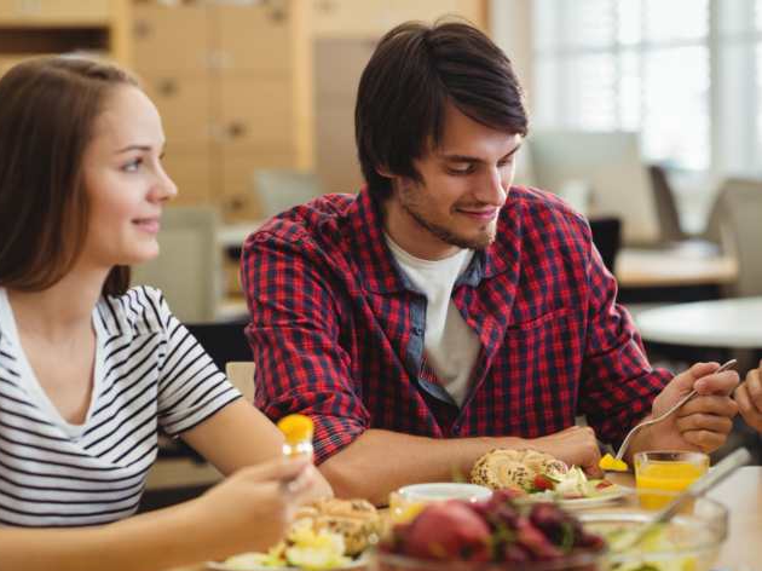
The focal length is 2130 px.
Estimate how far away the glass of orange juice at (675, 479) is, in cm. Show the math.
Endpoints: (634, 467), (709, 467)
Actual size ~ 7.2 cm
Apparent size = 709 - 634 = 75 px
Distance from the camera = focal length * actual size / apparent size = 2130 * 7.2 / 75 = 204.5 cm
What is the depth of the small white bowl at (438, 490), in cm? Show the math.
Endpoints: (396, 493), (492, 490)
Actual size ~ 8.6 cm
Apparent size = sqrt((492 - 396)**2 + (493 - 490)**2) = 96 px
Distance from the camera = focal length * actual size / apparent size = 2130 * 8.6 / 96 = 190.8 cm
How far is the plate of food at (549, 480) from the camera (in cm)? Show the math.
Endpoints: (475, 462), (629, 494)
Actual size ~ 15.2 cm
Apparent size = sqrt((629 - 475)**2 + (494 - 462)**2) = 157 px
Distance from the camera = focal length * actual size / apparent size = 2130 * 15.2 / 157 = 206.2 cm
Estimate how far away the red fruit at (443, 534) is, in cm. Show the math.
Endpoints: (406, 538), (492, 538)
Actual size ~ 6.2 cm
Apparent size = 492 - 406 = 86 px
Distance from the camera = focal length * actual size / apparent size = 2130 * 6.2 / 86 = 153.6 cm
